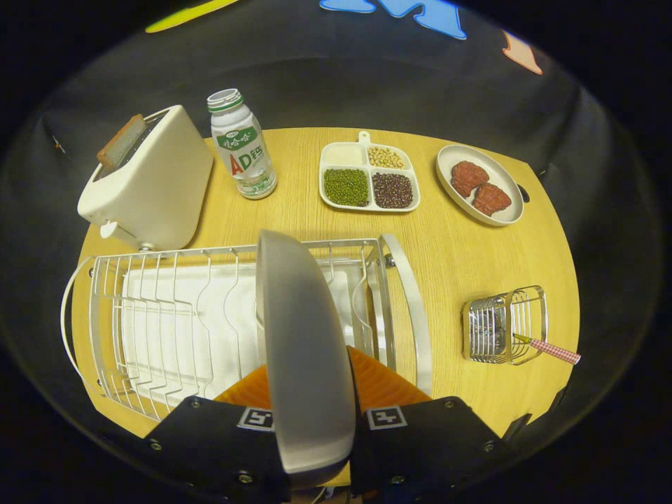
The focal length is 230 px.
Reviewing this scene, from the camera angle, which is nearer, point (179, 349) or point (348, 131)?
point (179, 349)

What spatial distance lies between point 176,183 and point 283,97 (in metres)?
0.377

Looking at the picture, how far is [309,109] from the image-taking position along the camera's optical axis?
1.508ft

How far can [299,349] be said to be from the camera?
74 mm

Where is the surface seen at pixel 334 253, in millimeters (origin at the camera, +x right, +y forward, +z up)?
(-2, 290, -2)

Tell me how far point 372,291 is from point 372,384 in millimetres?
194

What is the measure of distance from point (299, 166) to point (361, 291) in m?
0.259

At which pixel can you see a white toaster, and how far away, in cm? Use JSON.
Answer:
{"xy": [149, 182], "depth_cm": 17.4}

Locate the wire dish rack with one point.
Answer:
[180,322]

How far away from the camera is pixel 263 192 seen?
1.044 feet

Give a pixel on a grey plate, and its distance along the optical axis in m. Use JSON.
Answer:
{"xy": [301, 350], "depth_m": 0.074}

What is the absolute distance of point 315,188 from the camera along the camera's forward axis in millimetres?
347

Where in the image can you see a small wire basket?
(502, 325)

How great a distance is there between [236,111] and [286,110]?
359 millimetres

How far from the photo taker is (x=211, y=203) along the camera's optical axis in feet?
1.060

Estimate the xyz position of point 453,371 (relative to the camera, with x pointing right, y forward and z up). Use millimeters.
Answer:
(163, 242, -184)

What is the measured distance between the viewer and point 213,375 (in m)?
0.221

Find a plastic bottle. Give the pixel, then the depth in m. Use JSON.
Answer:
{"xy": [241, 145], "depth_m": 0.218}

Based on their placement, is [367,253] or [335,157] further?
[335,157]

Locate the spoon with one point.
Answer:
(548, 348)

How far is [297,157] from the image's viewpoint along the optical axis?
0.374m

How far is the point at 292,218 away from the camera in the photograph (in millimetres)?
323

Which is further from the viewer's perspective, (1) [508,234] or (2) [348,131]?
(2) [348,131]
